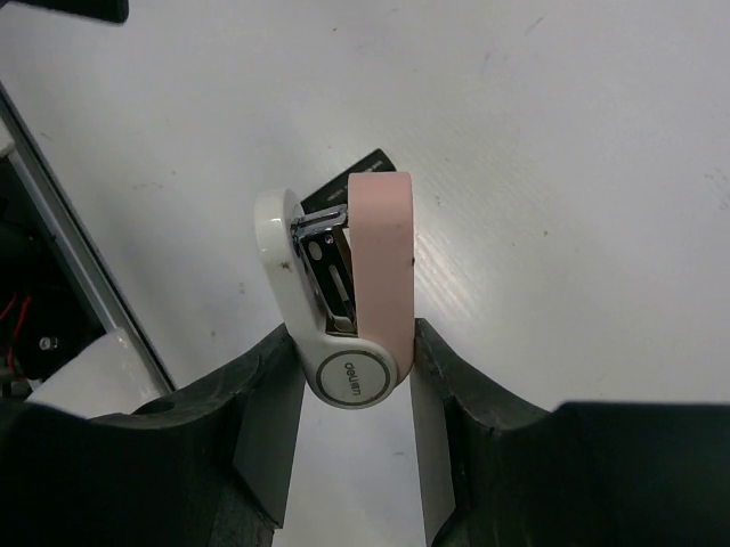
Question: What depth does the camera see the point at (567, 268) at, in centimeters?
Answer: about 30 cm

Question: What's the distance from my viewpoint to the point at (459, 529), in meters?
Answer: about 0.07 m

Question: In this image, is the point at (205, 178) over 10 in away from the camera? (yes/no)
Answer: yes

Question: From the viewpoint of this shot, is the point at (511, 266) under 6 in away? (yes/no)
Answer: no

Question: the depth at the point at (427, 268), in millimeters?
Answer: about 315 mm

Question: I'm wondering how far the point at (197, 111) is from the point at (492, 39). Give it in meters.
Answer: about 0.24 m

